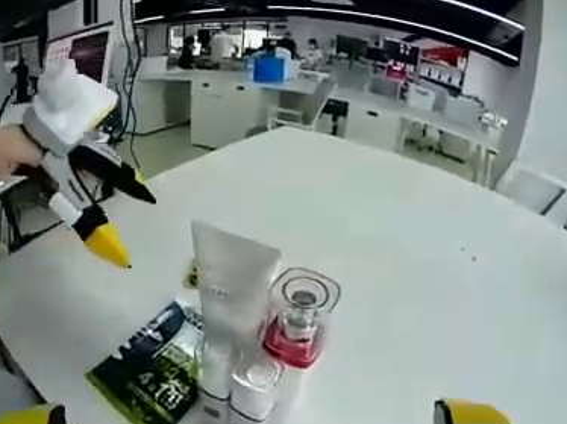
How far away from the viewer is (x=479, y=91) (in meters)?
4.096

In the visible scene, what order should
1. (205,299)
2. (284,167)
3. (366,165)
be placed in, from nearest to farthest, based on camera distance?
(205,299), (284,167), (366,165)

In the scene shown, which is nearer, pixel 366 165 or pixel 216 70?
pixel 366 165

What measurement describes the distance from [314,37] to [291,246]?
547.3cm

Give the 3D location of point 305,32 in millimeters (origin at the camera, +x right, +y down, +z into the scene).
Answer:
(452, -3170, 4965)

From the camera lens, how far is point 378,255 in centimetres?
51.2

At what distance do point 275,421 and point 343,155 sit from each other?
88.0 cm

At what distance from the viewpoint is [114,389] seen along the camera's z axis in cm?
24.5

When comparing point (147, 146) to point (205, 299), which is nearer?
point (205, 299)

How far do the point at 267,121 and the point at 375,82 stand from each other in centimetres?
182.4

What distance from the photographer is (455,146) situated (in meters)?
3.877

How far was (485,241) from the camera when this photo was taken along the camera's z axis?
2.032 ft

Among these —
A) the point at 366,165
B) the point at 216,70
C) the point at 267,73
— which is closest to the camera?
the point at 366,165

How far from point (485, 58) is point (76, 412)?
5.676m

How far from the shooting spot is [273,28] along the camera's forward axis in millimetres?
4888

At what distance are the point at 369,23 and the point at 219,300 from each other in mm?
5678

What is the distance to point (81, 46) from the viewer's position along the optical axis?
50.9cm

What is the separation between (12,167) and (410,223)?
2.178ft

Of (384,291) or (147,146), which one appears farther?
(147,146)

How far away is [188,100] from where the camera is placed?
3.655m

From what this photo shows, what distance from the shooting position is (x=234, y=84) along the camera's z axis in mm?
2676

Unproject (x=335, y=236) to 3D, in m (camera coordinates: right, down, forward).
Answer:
(0.090, 0.042, 0.547)

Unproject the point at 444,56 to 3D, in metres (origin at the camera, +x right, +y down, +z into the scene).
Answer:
(2.656, -2.629, 4.311)
